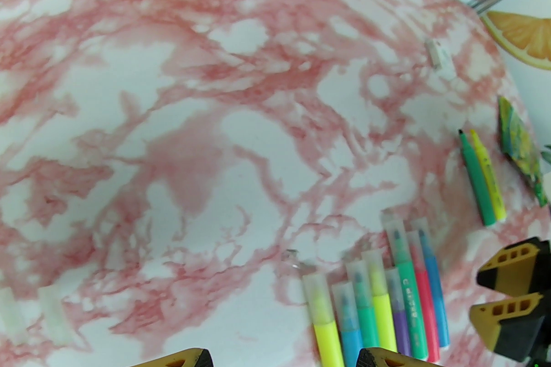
Input: Suppose a hand presses on the camera-view right side of the green pen @ (473, 165) and shoves it sideways; will the green pen @ (473, 165) go away from the gripper or toward the gripper?
A. toward the gripper B. away from the gripper
Output: A.
Input: From the camera's view, which side of the green pen @ (473, 165), right or left, is farther from the gripper?
A. left B. right
Output: B.
